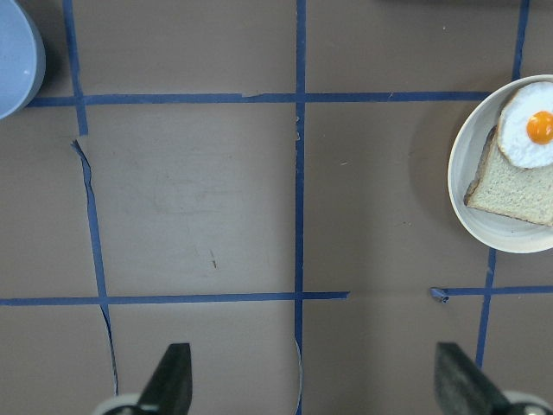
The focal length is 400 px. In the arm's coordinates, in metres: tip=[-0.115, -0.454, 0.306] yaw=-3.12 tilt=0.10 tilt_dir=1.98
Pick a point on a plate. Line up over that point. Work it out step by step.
Plate: pixel (504, 233)
Spot straight below the gripper: (280, 203)
Error right in the picture ≈ 0.264 m
Error up in the picture ≈ -0.042 m
Picture right, in the arm's axes = (cos(yaw), sin(yaw)) = (cos(-3.12), sin(-3.12)) = (-1.000, -0.022)
Picture up, in the arm's axes = (-sin(yaw), cos(yaw)) = (0.022, -1.000)
Move = error right * picture right + error up * picture up = 0.264 * (-1.000, -0.022) + (-0.042) * (0.022, -1.000) = (-0.265, 0.036) m
Goal = tip + move = (-0.115, -0.454) + (-0.265, 0.036) = (-0.380, -0.418) m
Length of the move = sqrt((-0.265)^2 + 0.036^2) = 0.267 m
Already lined up (within 0.02 m)? 0.267 >= 0.02, so no
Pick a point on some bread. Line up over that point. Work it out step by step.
Bread: pixel (504, 189)
Spot straight below the gripper: (280, 203)
Error right in the picture ≈ 0.253 m
Error up in the picture ≈ 0.013 m
Picture right, in the arm's axes = (cos(yaw), sin(yaw)) = (cos(-3.12), sin(-3.12)) = (-1.000, -0.022)
Picture up, in the arm's axes = (-sin(yaw), cos(yaw)) = (0.022, -1.000)
Move = error right * picture right + error up * picture up = 0.253 * (-1.000, -0.022) + 0.013 * (0.022, -1.000) = (-0.253, -0.019) m
Goal = tip + move = (-0.115, -0.454) + (-0.253, -0.019) = (-0.368, -0.473) m
Length of the move = sqrt((-0.253)^2 + (-0.019)^2) = 0.254 m
Already lined up (within 0.02 m)? 0.254 >= 0.02, so no
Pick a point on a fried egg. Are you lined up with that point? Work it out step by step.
Fried egg: pixel (524, 129)
Spot straight below the gripper: (280, 203)
Error right in the picture ≈ 0.263 m
Error up in the picture ≈ 0.080 m
Picture right, in the arm's axes = (cos(yaw), sin(yaw)) = (cos(-3.12), sin(-3.12)) = (-1.000, -0.022)
Picture up, in the arm's axes = (-sin(yaw), cos(yaw)) = (0.022, -1.000)
Move = error right * picture right + error up * picture up = 0.263 * (-1.000, -0.022) + 0.080 * (0.022, -1.000) = (-0.261, -0.086) m
Goal = tip + move = (-0.115, -0.454) + (-0.261, -0.086) = (-0.376, -0.540) m
Length of the move = sqrt((-0.261)^2 + (-0.086)^2) = 0.275 m
Lined up (within 0.02 m)? 0.275 >= 0.02, so no
